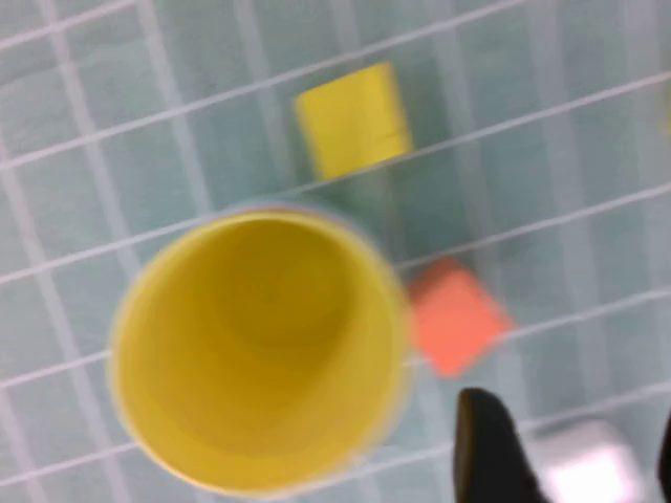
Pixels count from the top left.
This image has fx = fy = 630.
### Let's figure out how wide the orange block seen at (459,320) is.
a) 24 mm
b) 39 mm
b) 39 mm

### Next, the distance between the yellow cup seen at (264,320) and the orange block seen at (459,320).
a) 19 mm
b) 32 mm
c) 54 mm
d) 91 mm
d) 91 mm

